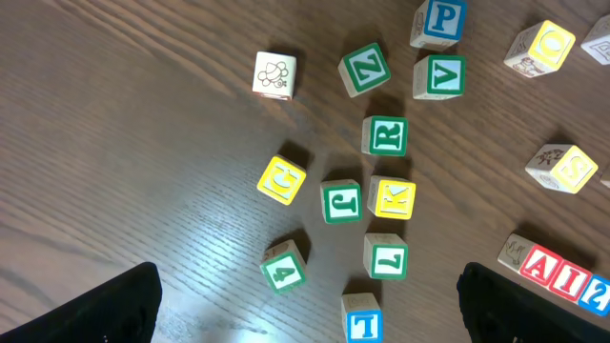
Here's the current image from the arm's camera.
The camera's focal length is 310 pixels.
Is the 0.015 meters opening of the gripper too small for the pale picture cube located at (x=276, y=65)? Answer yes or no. Yes
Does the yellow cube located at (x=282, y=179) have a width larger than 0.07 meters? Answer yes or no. No
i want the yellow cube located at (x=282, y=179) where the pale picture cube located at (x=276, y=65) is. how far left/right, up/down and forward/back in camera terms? Left 0.004 meters, up 0.087 meters, back 0.010 meters
